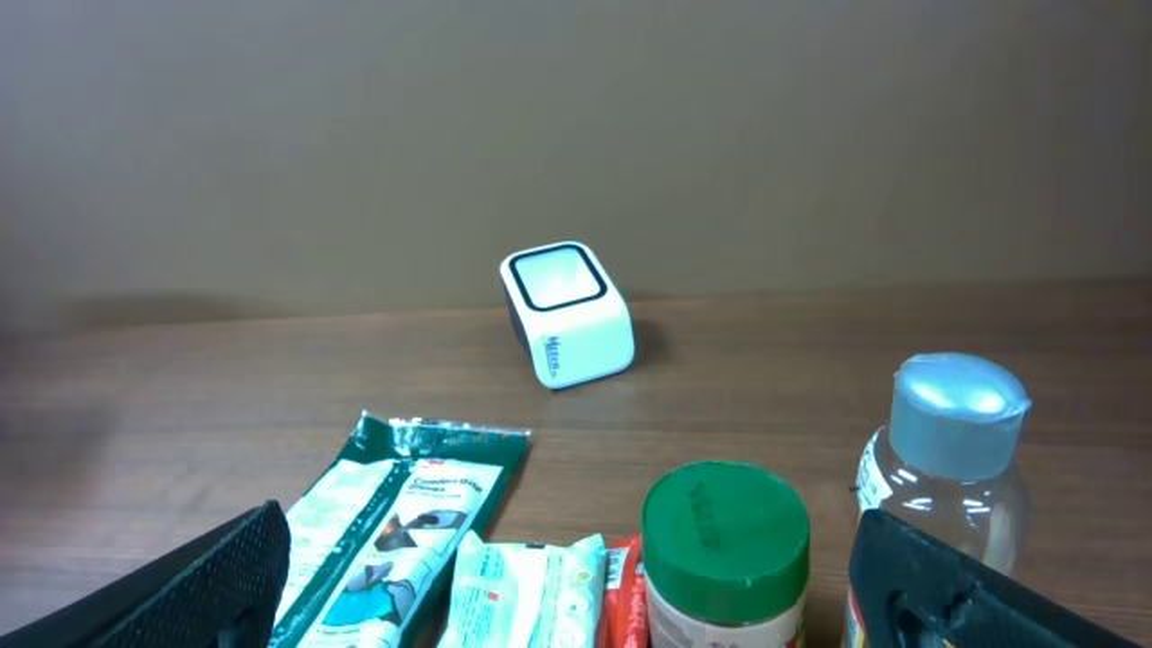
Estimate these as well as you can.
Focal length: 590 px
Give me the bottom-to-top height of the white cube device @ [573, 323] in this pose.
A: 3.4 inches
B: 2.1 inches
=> A
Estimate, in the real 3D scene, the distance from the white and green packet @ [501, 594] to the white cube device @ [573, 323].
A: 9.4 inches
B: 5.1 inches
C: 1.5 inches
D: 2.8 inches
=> A
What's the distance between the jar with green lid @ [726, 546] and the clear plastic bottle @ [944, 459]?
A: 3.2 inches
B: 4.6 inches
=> A
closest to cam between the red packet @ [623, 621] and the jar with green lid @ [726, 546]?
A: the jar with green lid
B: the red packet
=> A
